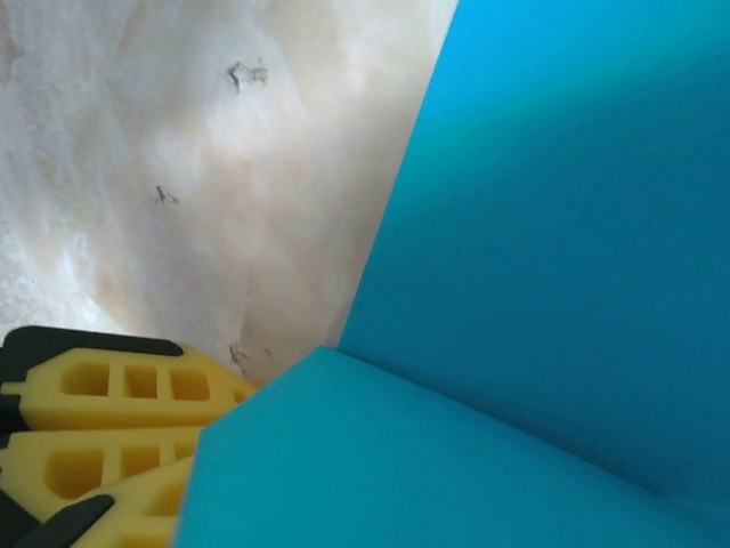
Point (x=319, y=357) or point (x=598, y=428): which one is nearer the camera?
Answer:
Point (x=598, y=428).
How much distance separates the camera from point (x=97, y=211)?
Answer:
6.8 in.
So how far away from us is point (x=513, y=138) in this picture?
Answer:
2.6 in.
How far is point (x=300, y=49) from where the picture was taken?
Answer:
3.5 in.
